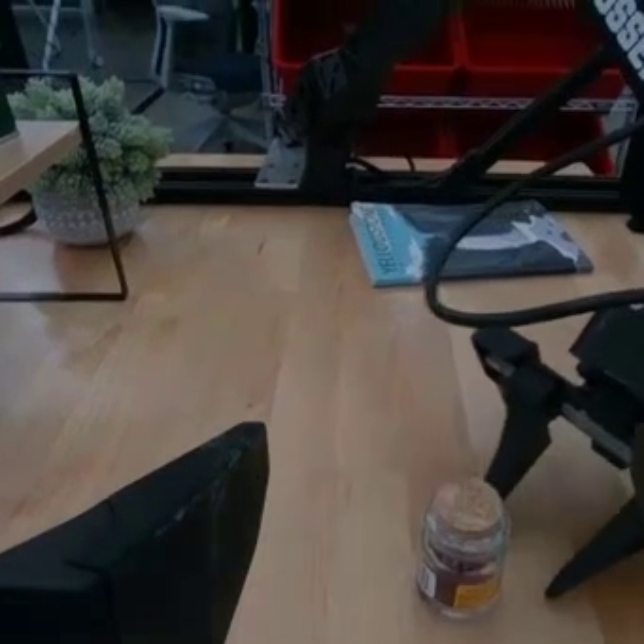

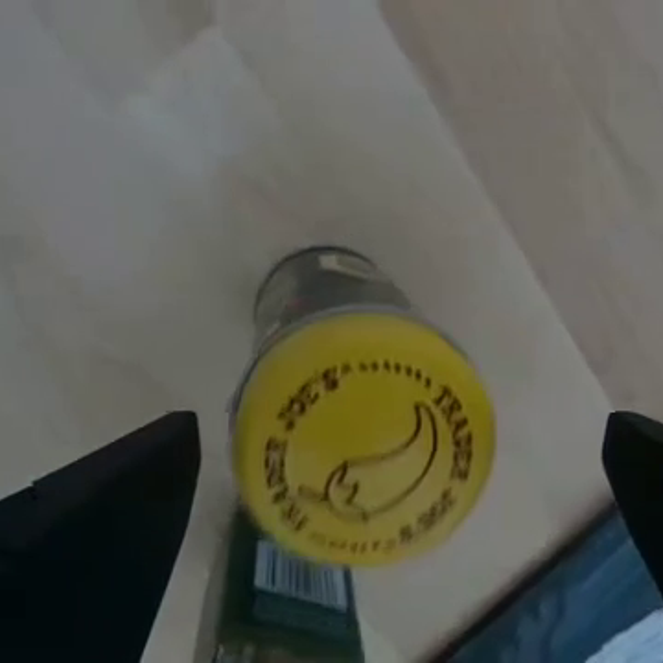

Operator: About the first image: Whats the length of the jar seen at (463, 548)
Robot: 6.3 cm
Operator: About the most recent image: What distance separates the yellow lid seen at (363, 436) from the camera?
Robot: 10.4 cm
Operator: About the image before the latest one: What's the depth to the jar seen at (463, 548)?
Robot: 25.9 cm
